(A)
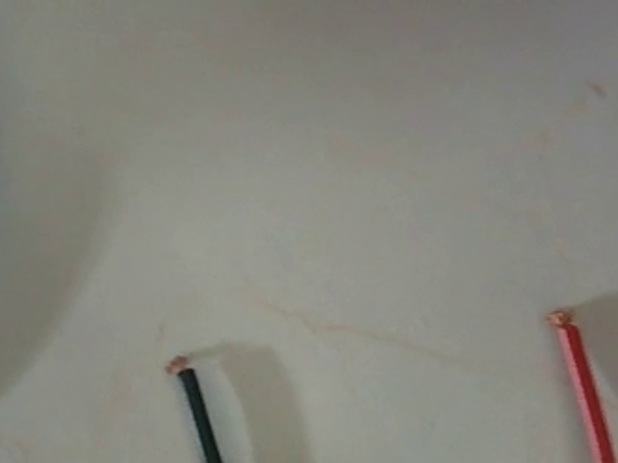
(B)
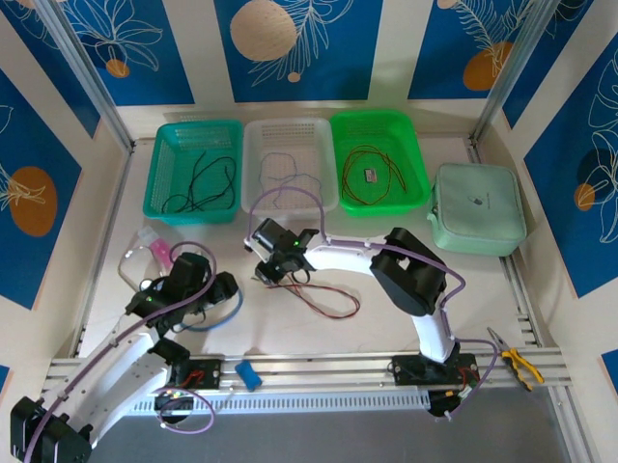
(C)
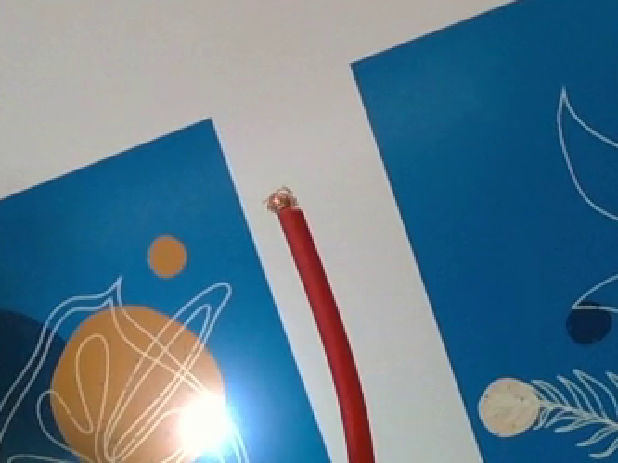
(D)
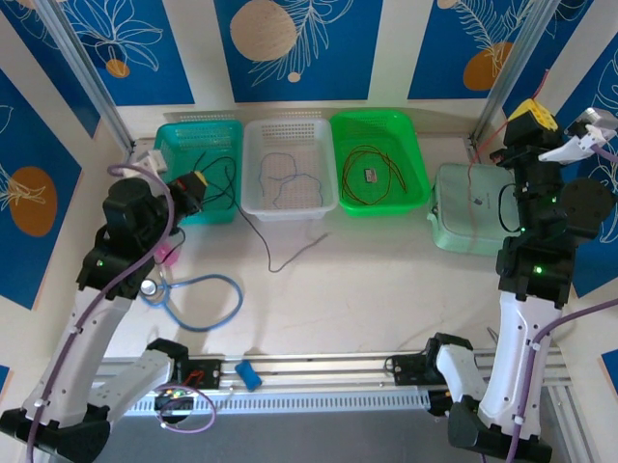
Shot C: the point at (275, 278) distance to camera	61.9 centimetres
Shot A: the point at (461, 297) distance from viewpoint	11.2 centimetres
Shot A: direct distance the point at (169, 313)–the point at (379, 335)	3.5 centimetres
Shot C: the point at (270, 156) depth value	61.9 centimetres
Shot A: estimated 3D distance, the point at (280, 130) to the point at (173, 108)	1.9 centimetres
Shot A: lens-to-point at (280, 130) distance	12.1 centimetres
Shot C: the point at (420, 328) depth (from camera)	59.7 centimetres
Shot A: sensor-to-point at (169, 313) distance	12.1 centimetres
